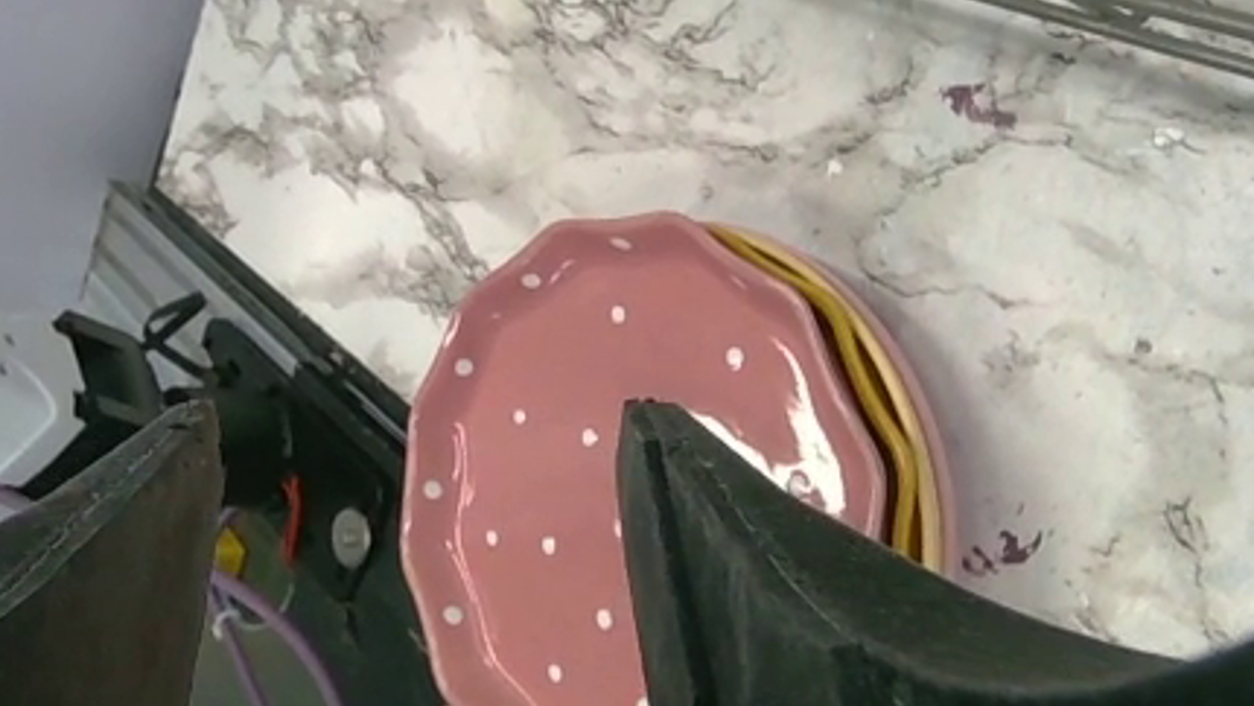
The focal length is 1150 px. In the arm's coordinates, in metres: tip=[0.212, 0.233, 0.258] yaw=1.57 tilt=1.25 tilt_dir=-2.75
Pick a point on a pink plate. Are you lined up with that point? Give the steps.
Pink plate: pixel (608, 313)
Where the gripper would land if lowered vertically: (1133, 458)
Gap right in the image: about -0.142 m
Gap up in the image: about 0.054 m
Image right, in the arm's axes = (cos(yaw), sin(yaw)) = (cos(1.57), sin(1.57)) = (0.001, 1.000)
Image up, in the arm's axes = (-sin(yaw), cos(yaw)) = (-1.000, 0.001)
Move = gap right * image right + gap up * image up = -0.142 * (0.001, 1.000) + 0.054 * (-1.000, 0.001) = (-0.054, -0.142) m
New position = tip + move = (0.212, 0.233) + (-0.054, -0.142) = (0.158, 0.091) m
Distance to move = sqrt((-0.054)^2 + (-0.142)^2) = 0.152 m
Lined up (within 0.02 m)? 0.152 >= 0.02, so no
